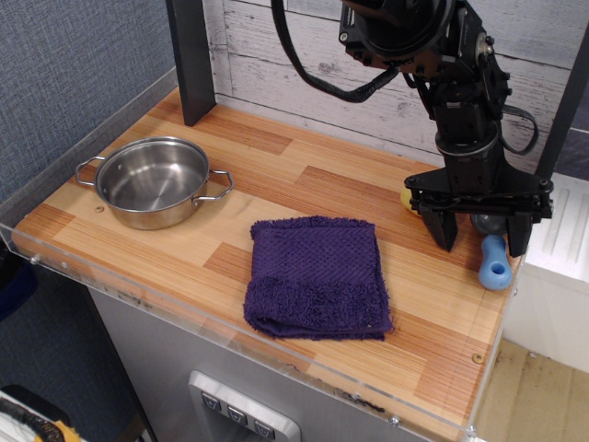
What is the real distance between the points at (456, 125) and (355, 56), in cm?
9.9
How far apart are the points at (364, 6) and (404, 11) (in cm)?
1.7
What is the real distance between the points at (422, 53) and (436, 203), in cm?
18.3
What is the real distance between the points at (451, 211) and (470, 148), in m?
0.076
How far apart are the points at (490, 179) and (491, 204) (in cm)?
3.3
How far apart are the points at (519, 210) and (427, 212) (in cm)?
6.6
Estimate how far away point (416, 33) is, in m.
0.249
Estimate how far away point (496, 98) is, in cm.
34.3
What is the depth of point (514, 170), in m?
0.398
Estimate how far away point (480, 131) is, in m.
0.353
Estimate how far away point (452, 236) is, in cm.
45.6
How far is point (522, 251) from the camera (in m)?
0.418
